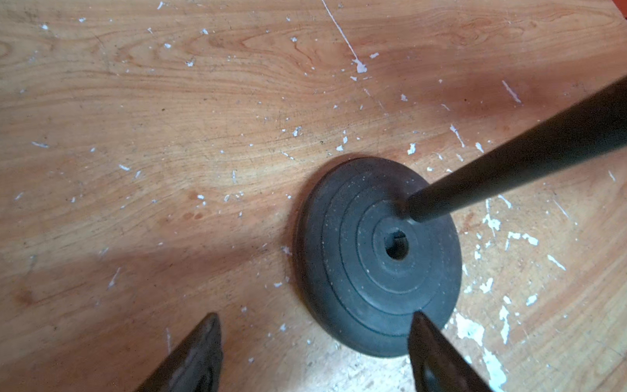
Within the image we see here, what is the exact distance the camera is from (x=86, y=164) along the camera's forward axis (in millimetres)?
138

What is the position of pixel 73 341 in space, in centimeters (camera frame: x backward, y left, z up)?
(-12.1, 10.6, -6.0)

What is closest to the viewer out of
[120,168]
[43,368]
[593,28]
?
[43,368]

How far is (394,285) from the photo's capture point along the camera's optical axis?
0.498 feet

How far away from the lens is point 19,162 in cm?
12.9

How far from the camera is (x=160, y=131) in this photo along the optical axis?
152 mm

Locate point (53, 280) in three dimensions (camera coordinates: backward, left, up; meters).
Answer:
(-0.123, 0.119, -0.036)

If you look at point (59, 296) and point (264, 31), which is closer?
point (59, 296)

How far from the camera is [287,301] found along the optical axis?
0.152 m

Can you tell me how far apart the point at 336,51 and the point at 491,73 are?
0.574ft

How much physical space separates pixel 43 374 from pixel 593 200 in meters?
0.420

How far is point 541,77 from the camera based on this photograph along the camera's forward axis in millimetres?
288

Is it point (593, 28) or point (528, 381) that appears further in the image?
point (593, 28)

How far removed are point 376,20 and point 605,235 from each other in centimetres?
28.6

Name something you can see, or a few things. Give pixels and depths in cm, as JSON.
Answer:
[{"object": "bench", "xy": [140, 114], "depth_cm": 15.1}, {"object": "pole", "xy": [543, 150], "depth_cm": 8.0}]

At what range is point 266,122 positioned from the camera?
173 millimetres

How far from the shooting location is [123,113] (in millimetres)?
149

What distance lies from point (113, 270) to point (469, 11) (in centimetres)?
38.6
